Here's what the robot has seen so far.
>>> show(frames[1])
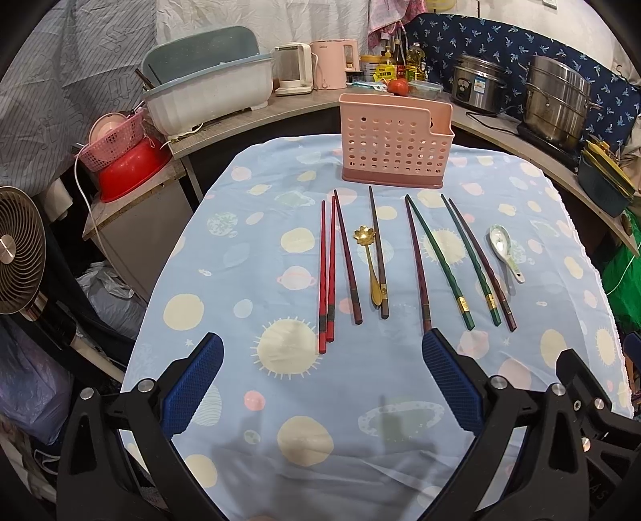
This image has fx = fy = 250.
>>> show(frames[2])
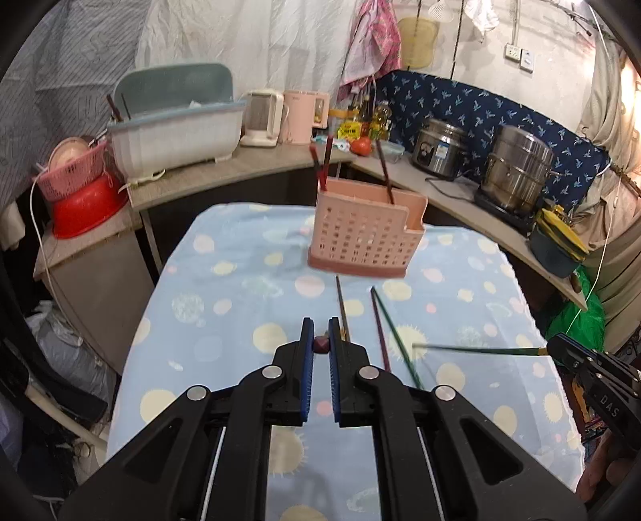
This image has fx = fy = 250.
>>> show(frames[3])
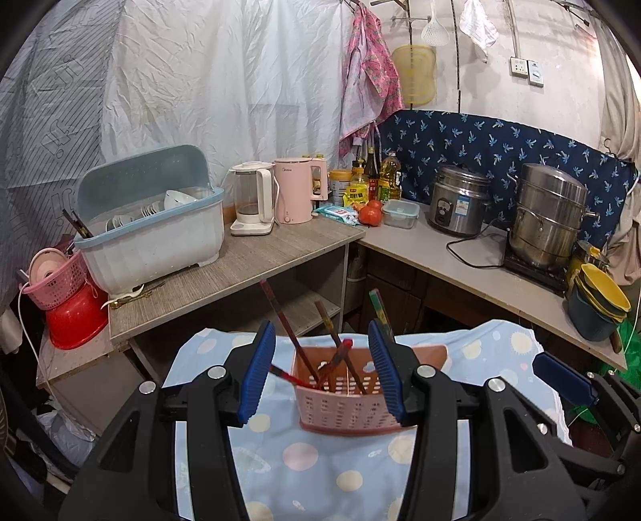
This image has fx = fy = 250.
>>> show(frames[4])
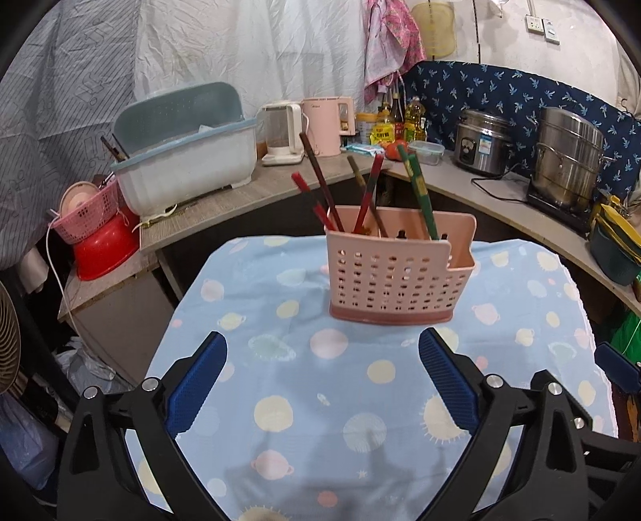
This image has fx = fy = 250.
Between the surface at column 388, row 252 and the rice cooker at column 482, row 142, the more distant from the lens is the rice cooker at column 482, row 142.
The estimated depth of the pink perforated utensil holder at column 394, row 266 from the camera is 27 cm.
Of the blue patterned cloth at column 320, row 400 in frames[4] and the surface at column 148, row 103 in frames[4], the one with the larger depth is the surface at column 148, row 103 in frames[4].
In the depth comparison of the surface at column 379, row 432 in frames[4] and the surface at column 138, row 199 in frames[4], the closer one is the surface at column 379, row 432 in frames[4].
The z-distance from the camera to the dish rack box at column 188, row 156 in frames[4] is 49 cm.
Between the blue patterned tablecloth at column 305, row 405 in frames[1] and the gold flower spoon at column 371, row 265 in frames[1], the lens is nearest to the blue patterned tablecloth.
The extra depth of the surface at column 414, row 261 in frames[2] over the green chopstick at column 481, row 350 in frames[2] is 16 cm.
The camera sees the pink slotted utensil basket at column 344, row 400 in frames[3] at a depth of 23 cm.
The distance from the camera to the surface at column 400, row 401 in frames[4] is 24 cm.
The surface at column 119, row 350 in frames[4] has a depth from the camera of 51 cm.
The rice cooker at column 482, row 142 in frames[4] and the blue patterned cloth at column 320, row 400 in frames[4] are 98 cm apart.
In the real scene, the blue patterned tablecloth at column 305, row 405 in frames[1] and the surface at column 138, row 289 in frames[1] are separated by 78 cm, point to point.
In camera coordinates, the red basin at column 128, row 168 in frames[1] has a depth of 53 cm.
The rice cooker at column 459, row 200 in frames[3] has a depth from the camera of 80 cm.
